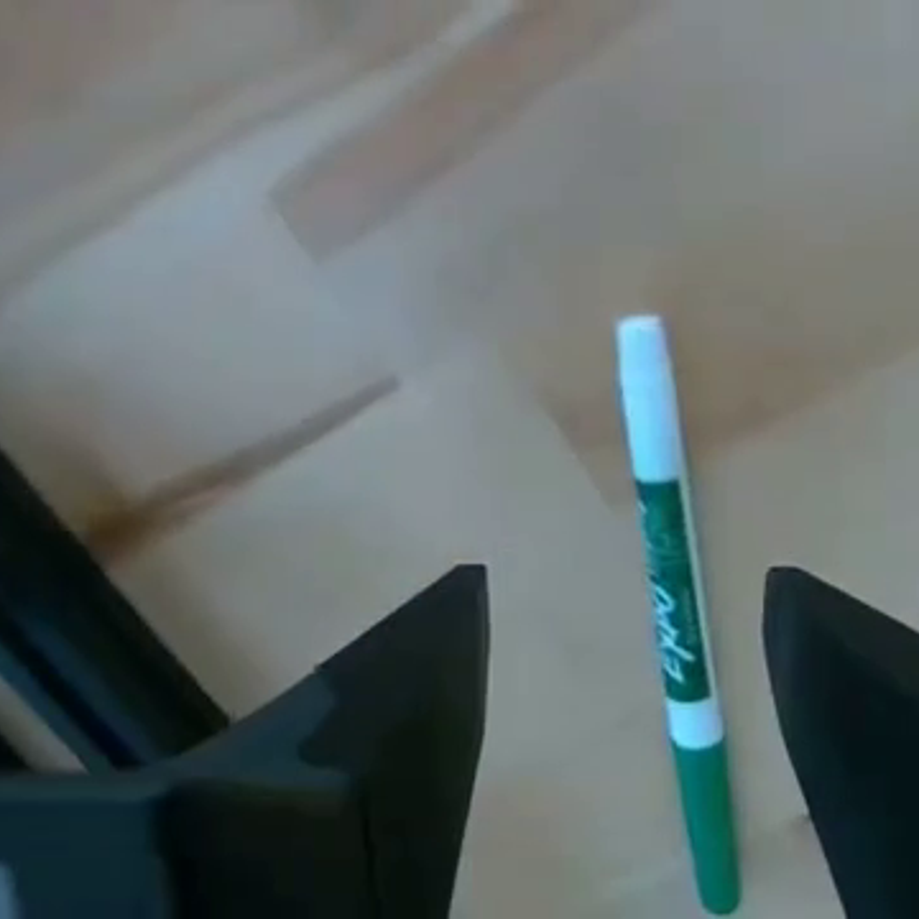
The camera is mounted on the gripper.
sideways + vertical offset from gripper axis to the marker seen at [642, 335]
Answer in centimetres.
The gripper should go 0.4 centimetres to the right and 2.5 centimetres up.

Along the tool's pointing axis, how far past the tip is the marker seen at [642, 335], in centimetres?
That'd be 5.9 centimetres.

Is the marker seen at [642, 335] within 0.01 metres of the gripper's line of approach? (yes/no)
no

